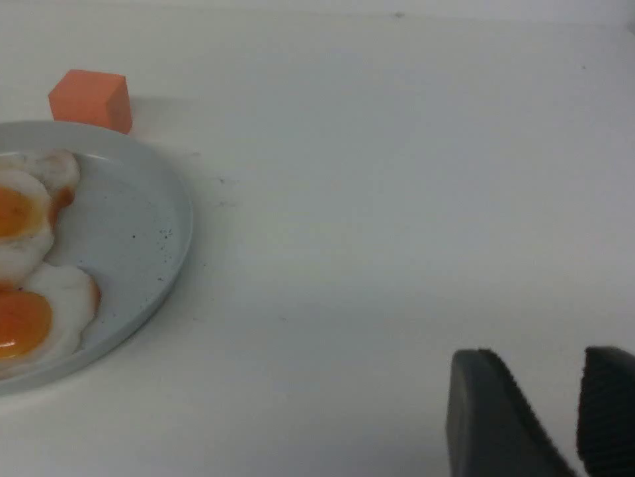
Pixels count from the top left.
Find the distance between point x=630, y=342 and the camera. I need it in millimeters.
307
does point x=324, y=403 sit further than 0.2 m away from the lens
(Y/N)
Y
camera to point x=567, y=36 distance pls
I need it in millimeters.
573
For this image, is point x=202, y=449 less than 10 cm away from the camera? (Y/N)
N
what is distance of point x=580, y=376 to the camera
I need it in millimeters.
289
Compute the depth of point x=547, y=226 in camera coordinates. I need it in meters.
0.368
